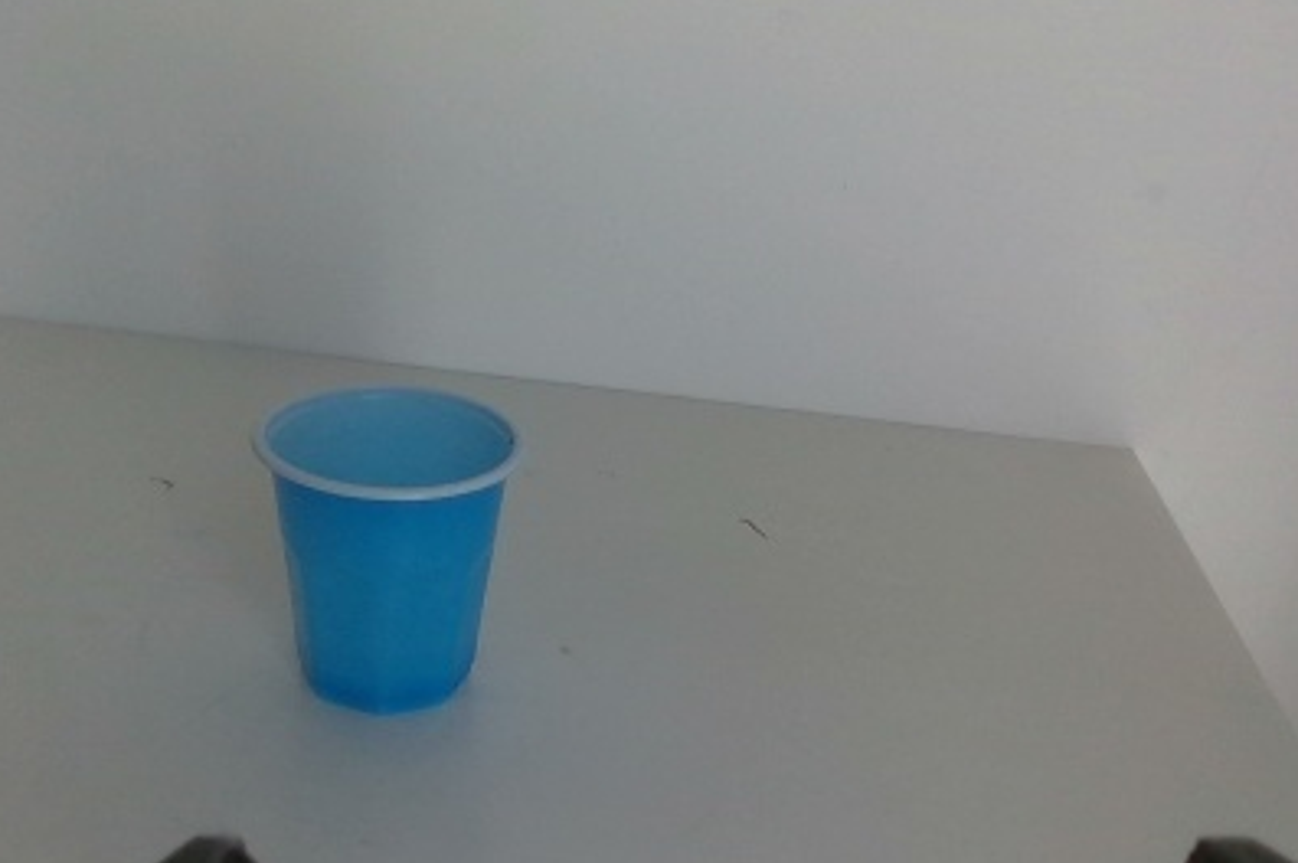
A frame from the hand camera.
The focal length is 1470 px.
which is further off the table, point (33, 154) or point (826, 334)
point (33, 154)

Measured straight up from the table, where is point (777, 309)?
0.046 m

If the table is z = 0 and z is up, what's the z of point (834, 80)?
0.140 m

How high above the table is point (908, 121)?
0.128 m

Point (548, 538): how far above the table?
0.000 m

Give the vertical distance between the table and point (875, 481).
0.000 m

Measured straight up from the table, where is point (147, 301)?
0.016 m

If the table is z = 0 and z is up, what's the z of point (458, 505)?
0.068 m

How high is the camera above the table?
0.242 m

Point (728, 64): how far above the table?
0.142 m

